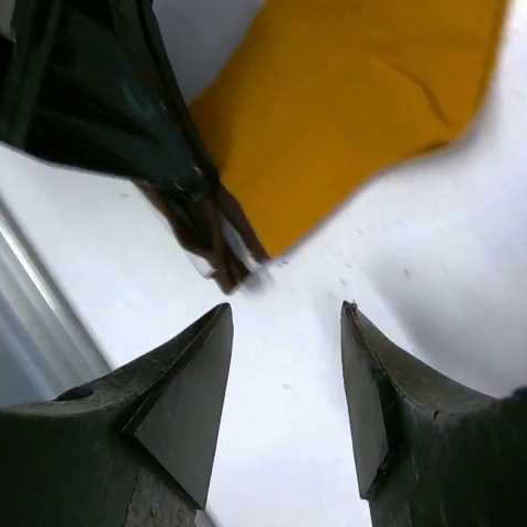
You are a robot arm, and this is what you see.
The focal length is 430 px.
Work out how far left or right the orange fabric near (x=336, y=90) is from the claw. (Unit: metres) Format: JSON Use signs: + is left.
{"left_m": -0.019}
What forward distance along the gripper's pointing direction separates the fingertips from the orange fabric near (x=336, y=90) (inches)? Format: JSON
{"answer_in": 3.3}
